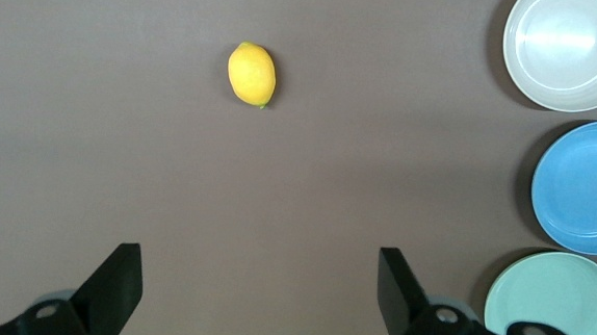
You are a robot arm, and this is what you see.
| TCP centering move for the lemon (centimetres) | 3.5 to the left / 8.4 up |
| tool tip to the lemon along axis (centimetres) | 38.1 |
